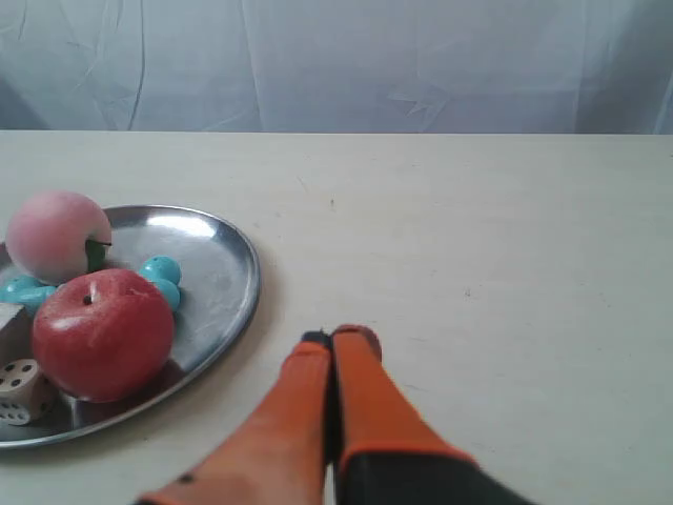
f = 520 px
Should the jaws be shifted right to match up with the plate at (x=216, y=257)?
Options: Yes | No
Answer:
No
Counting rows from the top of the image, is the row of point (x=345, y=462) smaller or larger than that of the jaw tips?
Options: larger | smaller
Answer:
larger
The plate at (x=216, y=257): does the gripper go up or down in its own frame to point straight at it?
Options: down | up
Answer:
down
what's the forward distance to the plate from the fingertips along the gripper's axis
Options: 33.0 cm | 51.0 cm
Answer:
33.0 cm
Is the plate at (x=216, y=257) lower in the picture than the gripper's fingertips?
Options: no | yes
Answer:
no
